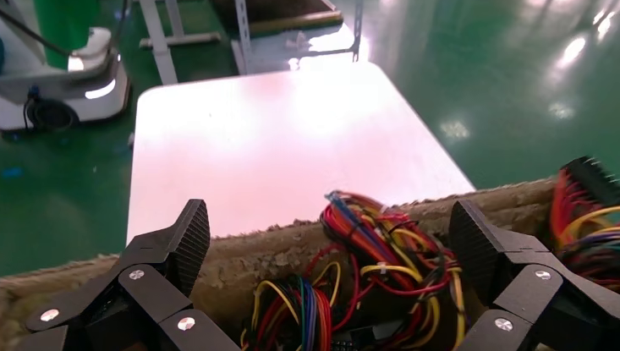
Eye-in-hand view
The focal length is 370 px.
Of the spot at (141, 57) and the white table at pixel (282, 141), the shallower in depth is the white table at pixel (282, 141).
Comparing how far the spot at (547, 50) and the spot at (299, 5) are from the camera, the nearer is the spot at (299, 5).
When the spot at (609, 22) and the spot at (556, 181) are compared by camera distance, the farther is the spot at (609, 22).
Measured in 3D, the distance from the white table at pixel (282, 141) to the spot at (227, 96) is 0.21 meters.
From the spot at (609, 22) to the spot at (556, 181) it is 3.13 meters.
